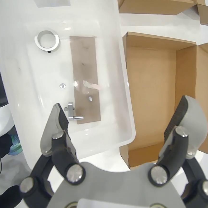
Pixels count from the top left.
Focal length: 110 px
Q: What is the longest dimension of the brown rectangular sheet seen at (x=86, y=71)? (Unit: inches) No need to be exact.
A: 8
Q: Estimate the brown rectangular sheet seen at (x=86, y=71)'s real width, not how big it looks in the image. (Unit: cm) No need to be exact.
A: 6
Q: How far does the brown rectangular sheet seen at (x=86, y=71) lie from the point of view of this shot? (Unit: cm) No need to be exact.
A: 28
